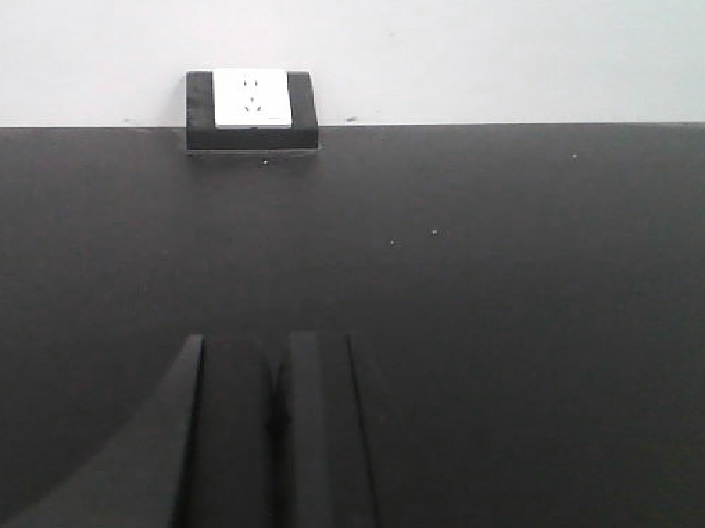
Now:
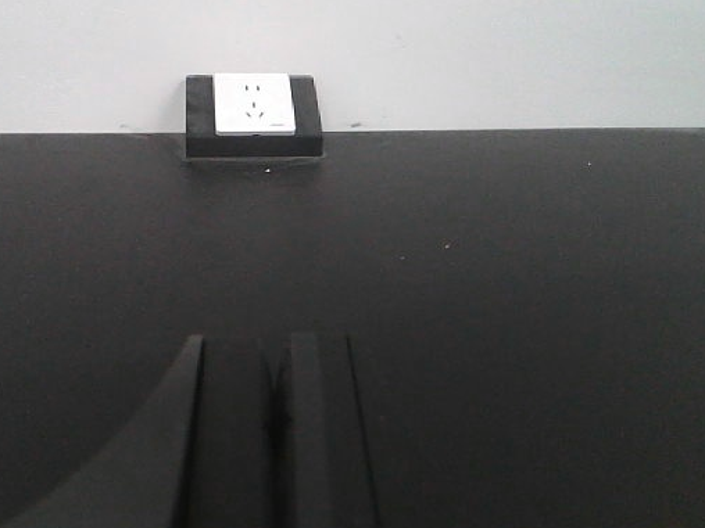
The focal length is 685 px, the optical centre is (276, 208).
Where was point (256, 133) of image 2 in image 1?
[254, 127]
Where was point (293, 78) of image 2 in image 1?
[290, 74]
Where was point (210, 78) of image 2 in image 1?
[209, 73]
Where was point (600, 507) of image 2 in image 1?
[580, 466]
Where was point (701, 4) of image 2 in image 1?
[684, 2]
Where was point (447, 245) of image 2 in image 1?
[439, 232]
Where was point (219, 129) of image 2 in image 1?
[219, 123]
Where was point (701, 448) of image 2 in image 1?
[676, 414]
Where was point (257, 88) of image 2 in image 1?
[255, 83]
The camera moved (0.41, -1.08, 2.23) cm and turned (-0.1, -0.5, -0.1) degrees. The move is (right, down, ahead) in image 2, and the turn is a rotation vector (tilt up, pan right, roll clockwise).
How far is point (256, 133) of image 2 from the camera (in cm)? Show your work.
Match in image 1: (254, 127)
Lens distortion: small
Corrected for the turn = (254, 127) rotated by (0.1, 0.5, 0.1) degrees = (260, 126)
Parallax in y = 126 - 133 = -7 px, too small to triangulate
Depth by eye ≈ 72.8 cm
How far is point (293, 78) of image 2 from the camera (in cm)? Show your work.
Match in image 1: (290, 74)
Lens distortion: small
Corrected for the turn = (290, 74) rotated by (0.1, 0.5, 0.1) degrees = (296, 73)
Parallax in y = 73 - 78 = -5 px, too small to triangulate
Depth by eye ≈ 78.4 cm
